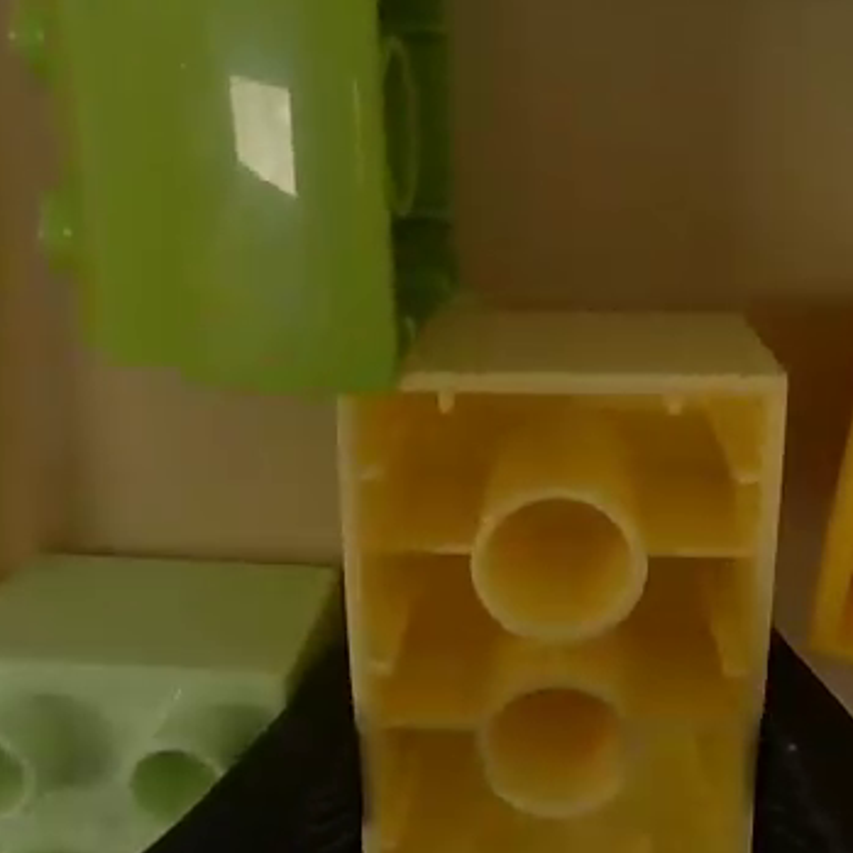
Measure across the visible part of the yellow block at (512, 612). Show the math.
Physical size: about 3.2 cm
Edge pixels: (348, 612), (768, 612)
Size in pixels = 768 - 348 = 420 px
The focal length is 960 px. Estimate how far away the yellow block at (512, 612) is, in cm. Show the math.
Distance from the camera = focal length * physical size / size in pixels = 960 * 3.2 / 420 = 7.3 cm
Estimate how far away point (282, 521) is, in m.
0.102
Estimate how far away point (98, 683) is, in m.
0.084
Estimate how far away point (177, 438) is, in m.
0.101
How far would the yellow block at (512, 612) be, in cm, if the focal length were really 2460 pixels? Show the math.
Distance from the camera = focal length * physical size / size in pixels = 2460 * 3.2 / 420 = 18.7 cm
